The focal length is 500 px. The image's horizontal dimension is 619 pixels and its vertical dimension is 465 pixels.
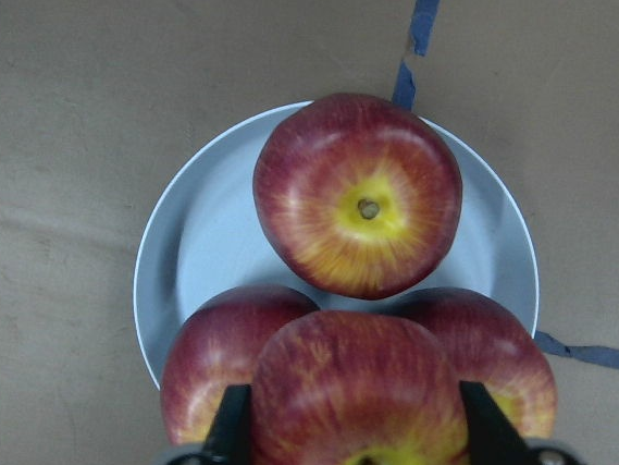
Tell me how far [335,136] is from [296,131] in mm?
15

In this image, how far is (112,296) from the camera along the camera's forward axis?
0.826 feet

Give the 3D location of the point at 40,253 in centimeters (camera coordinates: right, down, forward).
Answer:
(-13.1, 1.0, 24.9)

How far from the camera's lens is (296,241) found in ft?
0.567

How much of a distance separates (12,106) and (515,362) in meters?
0.244

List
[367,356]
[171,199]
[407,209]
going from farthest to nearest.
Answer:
[171,199], [407,209], [367,356]

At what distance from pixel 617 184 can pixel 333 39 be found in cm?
14.9

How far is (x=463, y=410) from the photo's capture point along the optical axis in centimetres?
13.7

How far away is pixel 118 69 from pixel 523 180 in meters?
0.195

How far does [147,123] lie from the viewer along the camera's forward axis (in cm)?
23.5

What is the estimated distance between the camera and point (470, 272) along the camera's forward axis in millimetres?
239

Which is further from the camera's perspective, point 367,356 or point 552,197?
point 552,197

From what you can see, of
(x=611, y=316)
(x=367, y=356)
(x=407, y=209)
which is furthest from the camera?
(x=611, y=316)

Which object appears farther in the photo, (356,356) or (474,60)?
(474,60)

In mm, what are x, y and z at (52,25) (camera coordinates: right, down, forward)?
(-117, -94, 229)

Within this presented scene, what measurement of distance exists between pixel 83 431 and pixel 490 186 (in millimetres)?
237

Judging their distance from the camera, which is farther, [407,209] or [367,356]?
[407,209]

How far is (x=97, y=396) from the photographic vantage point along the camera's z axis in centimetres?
26.2

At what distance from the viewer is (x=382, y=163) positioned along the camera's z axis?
0.167m

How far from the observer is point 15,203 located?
245 mm

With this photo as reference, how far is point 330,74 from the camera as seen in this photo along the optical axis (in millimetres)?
228

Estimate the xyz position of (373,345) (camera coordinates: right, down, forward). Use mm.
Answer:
(17, 30, 135)

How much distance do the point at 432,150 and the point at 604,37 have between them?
120 mm
